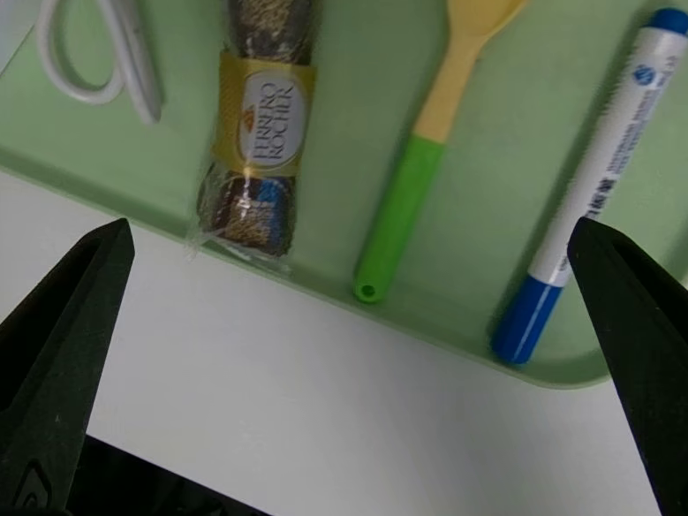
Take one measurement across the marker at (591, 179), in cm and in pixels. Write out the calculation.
Physical size ≈ 14.7 cm
Endpoints: (500, 359), (678, 9)
Size in pixels = sqrt((678 - 500)^2 + (359 - 9)^2) = 393 px
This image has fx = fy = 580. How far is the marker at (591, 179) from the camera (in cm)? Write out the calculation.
Depth = focal length * physical size / size in pixels = 580 * 14.7 / 393 = 21.7 cm
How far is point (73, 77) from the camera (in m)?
0.262
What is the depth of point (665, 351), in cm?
8.4
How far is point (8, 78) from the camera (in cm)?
26.9
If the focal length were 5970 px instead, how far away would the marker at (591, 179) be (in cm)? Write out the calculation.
Depth = focal length * physical size / size in pixels = 5970 * 14.7 / 393 = 223.3 cm
